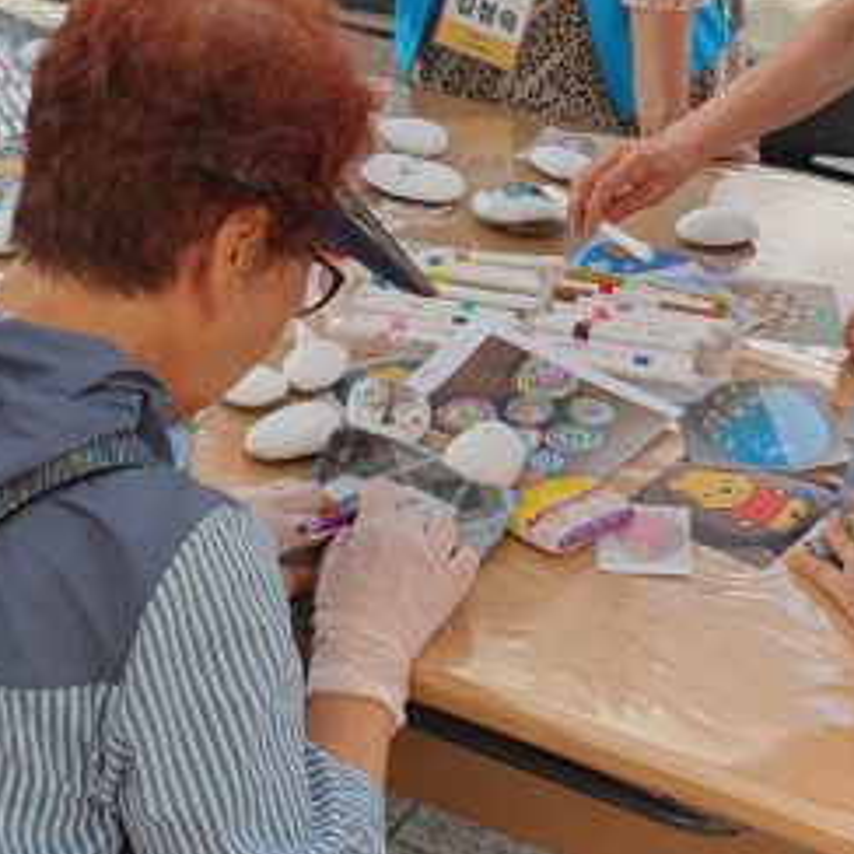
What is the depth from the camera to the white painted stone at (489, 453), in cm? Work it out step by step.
Edges: (442, 453), (526, 453)
Real size across the line of sight ≈ 8.1 cm
Apparent size = 526 - 442 = 84 px
Focal length ≈ 1930 px
Depth = focal length * real size / apparent size = 1930 * 8.1 / 84 = 186.1 cm
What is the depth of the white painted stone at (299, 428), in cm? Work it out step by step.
Edges: (244, 440), (340, 423)
Real size across the line of sight ≈ 9.6 cm
Apparent size = sqrt((340 - 244)^2 + (440 - 423)^2) = 97 px
Depth = focal length * real size / apparent size = 1930 * 9.6 / 97 = 191.0 cm
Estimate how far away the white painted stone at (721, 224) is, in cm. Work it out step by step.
Edges: (673, 227), (758, 227)
Real size across the line of sight ≈ 10.6 cm
Apparent size = 758 - 673 = 85 px
Depth = focal length * real size / apparent size = 1930 * 10.6 / 85 = 240.7 cm
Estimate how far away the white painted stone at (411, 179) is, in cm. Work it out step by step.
Edges: (359, 168), (463, 191)
Real size across the line of sight ≈ 13.8 cm
Apparent size = sqrt((463 - 359)^2 + (191 - 168)^2) = 107 px
Depth = focal length * real size / apparent size = 1930 * 13.8 / 107 = 248.9 cm
